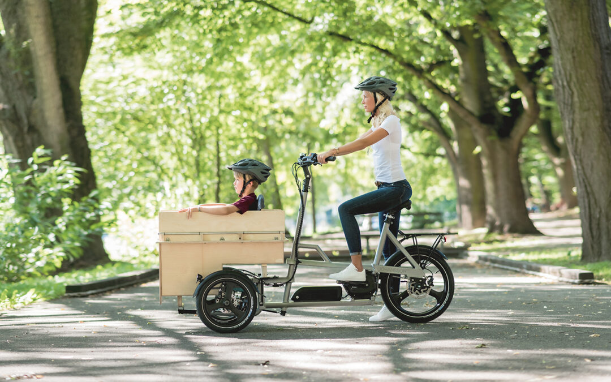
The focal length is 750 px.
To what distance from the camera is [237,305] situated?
6555mm

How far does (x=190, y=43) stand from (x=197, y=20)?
2393 millimetres

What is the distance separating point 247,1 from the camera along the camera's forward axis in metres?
18.9

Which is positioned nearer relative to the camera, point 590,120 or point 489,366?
point 489,366

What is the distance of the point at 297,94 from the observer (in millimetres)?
29859

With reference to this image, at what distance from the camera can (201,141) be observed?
69.2 ft

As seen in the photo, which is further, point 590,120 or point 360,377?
point 590,120

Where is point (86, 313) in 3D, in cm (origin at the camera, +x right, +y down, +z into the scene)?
(-247, 138, 849)

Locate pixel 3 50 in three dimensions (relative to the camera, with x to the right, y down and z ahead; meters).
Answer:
(-5.78, -2.68, 14.34)

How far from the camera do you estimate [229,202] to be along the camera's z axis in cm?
2205

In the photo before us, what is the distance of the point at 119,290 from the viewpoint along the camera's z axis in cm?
1137

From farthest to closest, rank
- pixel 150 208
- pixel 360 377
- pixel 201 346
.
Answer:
pixel 150 208
pixel 201 346
pixel 360 377

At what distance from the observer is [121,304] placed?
369 inches

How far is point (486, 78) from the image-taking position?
21969mm

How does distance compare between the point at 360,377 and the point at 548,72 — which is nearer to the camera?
the point at 360,377

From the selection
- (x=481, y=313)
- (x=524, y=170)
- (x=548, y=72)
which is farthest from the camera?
(x=524, y=170)

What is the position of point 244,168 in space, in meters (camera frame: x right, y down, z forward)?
(-0.54, -0.20, 6.71)

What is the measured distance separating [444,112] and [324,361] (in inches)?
810

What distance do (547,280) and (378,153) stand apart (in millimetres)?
5978

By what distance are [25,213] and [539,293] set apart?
7965 millimetres

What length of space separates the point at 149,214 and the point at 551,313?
11957 millimetres

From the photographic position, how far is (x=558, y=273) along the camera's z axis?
37.9ft

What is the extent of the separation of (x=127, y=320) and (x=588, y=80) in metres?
8.22
